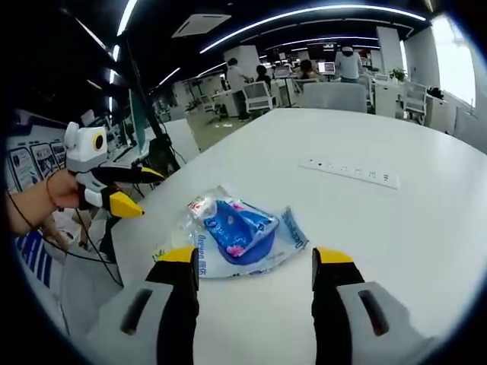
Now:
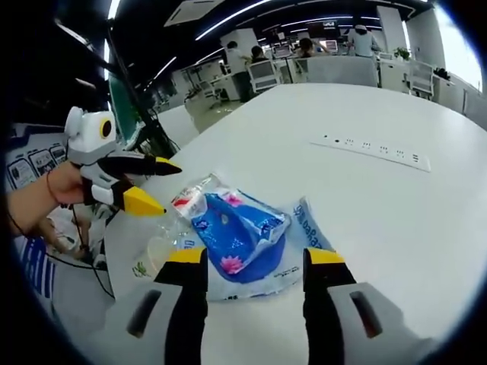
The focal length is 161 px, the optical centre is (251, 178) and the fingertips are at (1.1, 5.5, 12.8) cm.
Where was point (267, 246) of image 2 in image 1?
[261, 238]
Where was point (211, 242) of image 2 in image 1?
[220, 236]
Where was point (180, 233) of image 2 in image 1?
[194, 230]
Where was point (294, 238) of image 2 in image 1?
[281, 233]
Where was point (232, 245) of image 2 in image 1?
[235, 238]
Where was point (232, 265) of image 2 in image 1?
[236, 251]
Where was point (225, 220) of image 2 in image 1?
[231, 221]
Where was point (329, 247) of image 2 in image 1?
[305, 240]
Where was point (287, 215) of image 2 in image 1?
[276, 218]
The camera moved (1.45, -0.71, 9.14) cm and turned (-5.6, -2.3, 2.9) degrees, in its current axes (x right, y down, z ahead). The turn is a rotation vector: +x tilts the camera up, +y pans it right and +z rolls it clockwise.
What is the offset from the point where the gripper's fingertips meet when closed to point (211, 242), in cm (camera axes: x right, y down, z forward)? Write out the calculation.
Same point in image 1: (220, 236)
Lens distortion: small
Corrected for the turn = (220, 236) rotated by (5.6, 2.3, -2.9) degrees = (230, 220)
Disparity in y = 220 - 242 = -22 px
Pixels from centre = 220 - 178 = 42 px
Depth = (focal length * move down - pixels from centre * move ahead) / disparity = (161 * (-0.71) - 42 * 9.14) / (-22) = (-114.31 - 383.88) / (-22) = -498.19 / (-22) = 22.6 cm
Right of the camera: about -6.0 cm
Down from the camera: about 9.9 cm
From the fingertips = (right, down, depth) - fingertips = (-6.0, 9.9, 22.6) - (1.1, 5.5, 12.8) = (-7.1, 4.4, 9.8) cm
If I closed now, would that point be between the fingertips? no
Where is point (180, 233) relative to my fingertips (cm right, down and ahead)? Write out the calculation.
Same point in image 1: (194, 230)
Lens distortion: too large to triangulate
Estimated depth: about 24.0 cm
Right of the camera: about -11.8 cm
Down from the camera: about 9.3 cm
From the fingertips = (right, down, depth) - fingertips = (-11.8, 9.3, 24.0) - (1.1, 5.5, 12.8) = (-12.9, 3.8, 11.2) cm
If I closed now, would that point be between the fingertips? no
